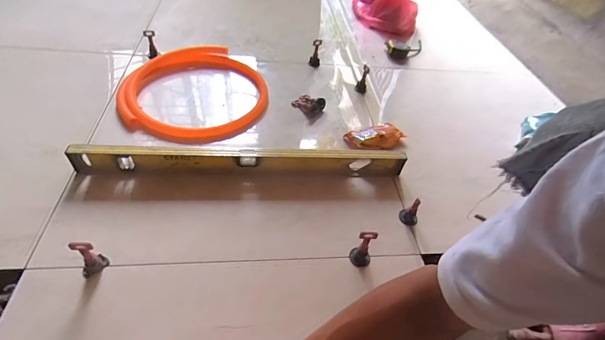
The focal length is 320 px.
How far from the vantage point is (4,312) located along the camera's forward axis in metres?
0.420

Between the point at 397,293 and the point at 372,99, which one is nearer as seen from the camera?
the point at 397,293

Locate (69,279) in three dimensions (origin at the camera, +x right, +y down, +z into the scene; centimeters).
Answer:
(-32.8, 15.5, 45.2)

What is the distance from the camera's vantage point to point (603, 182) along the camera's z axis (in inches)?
6.73

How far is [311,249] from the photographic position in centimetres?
52.4

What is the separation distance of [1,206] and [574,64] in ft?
5.810

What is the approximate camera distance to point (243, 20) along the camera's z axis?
1.073 m

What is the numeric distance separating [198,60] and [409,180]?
2.034 ft

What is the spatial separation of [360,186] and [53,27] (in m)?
1.159

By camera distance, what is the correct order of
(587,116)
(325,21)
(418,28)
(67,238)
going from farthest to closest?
(418,28)
(325,21)
(67,238)
(587,116)

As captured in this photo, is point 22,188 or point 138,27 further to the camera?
point 138,27

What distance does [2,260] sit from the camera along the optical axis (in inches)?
18.13

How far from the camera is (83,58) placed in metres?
0.822

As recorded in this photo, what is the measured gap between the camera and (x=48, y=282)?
1.465 feet

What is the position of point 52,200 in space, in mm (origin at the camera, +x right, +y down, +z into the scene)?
(-415, 51, 534)

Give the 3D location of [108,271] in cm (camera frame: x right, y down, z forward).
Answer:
(-28.2, 14.7, 46.6)

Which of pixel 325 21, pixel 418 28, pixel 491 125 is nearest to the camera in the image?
pixel 491 125

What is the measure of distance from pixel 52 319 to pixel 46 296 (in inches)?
1.33

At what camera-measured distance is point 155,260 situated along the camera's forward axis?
47.9cm

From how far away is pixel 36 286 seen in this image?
44.1cm

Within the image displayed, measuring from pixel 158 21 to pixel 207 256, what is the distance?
2.825 ft

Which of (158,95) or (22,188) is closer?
(22,188)

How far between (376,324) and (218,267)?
25.7cm
